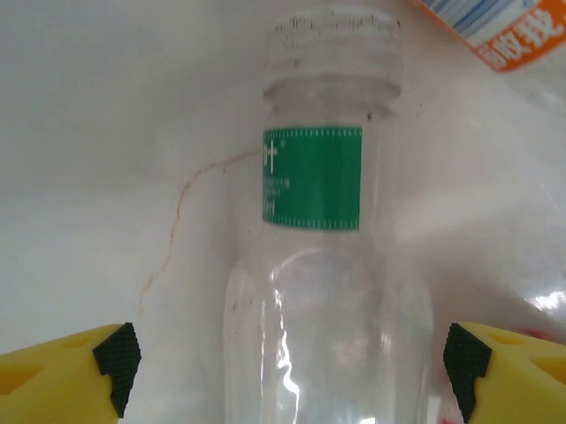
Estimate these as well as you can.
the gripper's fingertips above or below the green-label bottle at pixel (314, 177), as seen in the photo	Below.
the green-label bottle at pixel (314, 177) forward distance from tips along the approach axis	1.7 centimeters.
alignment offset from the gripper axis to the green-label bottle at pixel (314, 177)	Right: 0.6 centimeters, then up: 4.1 centimeters.
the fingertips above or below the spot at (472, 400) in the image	Above.
